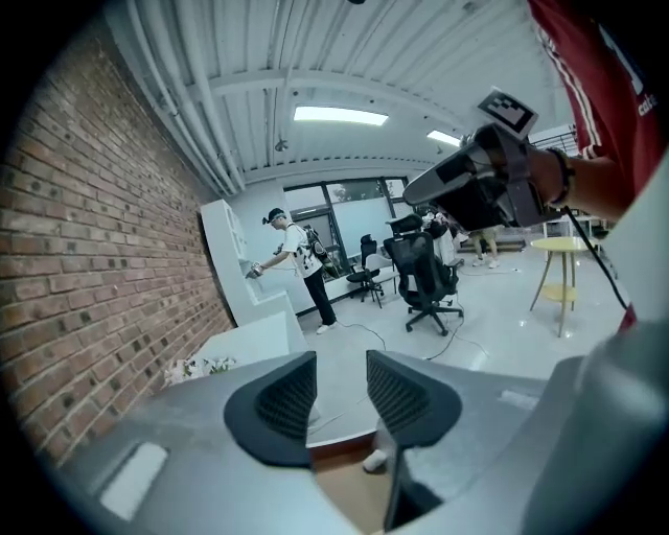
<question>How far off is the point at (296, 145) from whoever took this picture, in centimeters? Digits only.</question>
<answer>211.0</answer>
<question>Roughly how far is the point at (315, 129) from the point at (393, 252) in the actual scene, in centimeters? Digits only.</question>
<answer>213.3</answer>
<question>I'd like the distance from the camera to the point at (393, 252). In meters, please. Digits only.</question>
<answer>1.430</answer>
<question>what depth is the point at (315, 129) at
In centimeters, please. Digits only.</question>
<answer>183.2</answer>
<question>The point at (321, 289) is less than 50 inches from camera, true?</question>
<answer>no</answer>
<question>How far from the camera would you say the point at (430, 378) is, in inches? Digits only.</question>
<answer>2.4</answer>
